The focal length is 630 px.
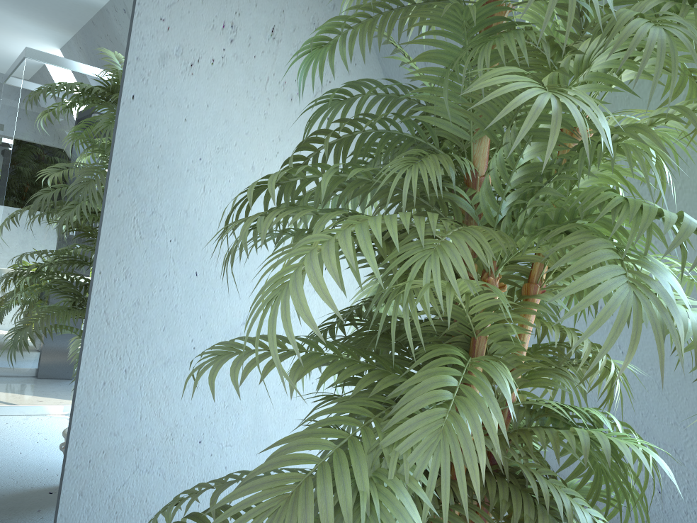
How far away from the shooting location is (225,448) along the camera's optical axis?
1.98 metres

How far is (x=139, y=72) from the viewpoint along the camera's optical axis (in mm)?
1734

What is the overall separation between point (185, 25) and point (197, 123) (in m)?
0.27

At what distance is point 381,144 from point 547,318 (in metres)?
0.52

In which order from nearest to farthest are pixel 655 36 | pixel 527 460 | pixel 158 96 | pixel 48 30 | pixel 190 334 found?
pixel 655 36 → pixel 527 460 → pixel 48 30 → pixel 158 96 → pixel 190 334

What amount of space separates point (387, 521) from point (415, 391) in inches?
6.7

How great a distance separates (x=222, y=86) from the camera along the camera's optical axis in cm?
188

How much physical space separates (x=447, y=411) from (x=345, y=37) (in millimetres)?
764

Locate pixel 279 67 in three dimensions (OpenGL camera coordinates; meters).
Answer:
(-0.22, 0.61, -1.98)

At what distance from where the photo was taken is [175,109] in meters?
1.80

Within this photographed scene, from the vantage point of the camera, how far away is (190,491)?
3.43 feet

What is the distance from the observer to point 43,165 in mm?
1632

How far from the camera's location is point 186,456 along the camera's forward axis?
1.91 m

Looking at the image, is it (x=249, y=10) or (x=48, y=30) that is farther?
(x=249, y=10)

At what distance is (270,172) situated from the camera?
1990 mm

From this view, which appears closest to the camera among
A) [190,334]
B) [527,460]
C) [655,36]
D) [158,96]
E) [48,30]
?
[655,36]

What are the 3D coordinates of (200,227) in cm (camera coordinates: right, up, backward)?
(-44, 10, -187)

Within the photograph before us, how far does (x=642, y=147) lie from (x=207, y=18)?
135 centimetres

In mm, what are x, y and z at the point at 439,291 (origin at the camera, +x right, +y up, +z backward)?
(108, -36, -742)

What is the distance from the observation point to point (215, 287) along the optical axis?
6.29ft

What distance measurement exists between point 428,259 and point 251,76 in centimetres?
135

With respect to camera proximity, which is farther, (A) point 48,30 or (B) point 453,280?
(A) point 48,30
